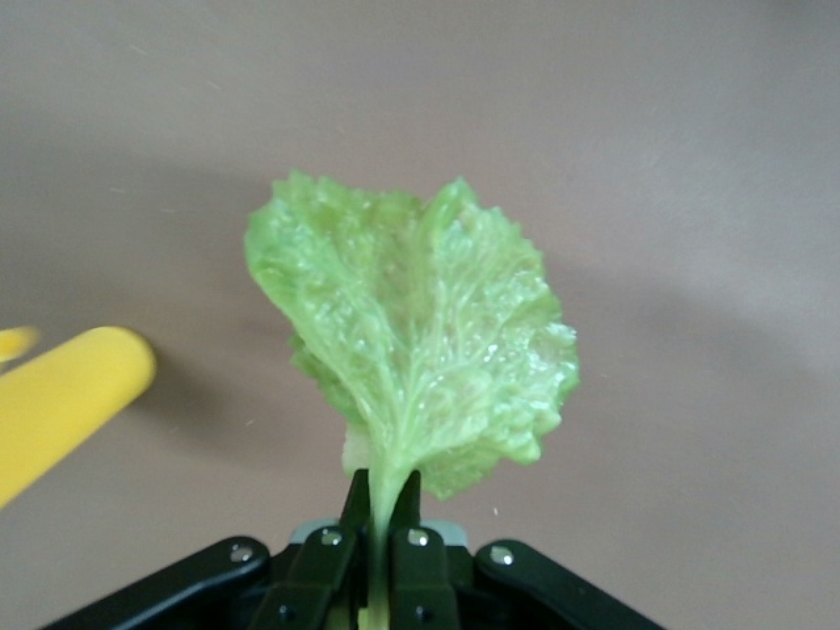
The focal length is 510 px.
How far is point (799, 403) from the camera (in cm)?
32.0
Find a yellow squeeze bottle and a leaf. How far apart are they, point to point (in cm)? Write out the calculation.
Yellow squeeze bottle: at (58, 402), depth ≈ 23.3 cm
Leaf: at (421, 343), depth ≈ 14.1 cm
Difference across the image ≈ 17.2 cm
Depth difference = 23.3 - 14.1 = 9.2 cm
Total distance = √(difference across the image² + depth difference²) = √(17.2² + 9.2²) = 19.5 cm
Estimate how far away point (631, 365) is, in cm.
31.1
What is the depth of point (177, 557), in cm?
34.9
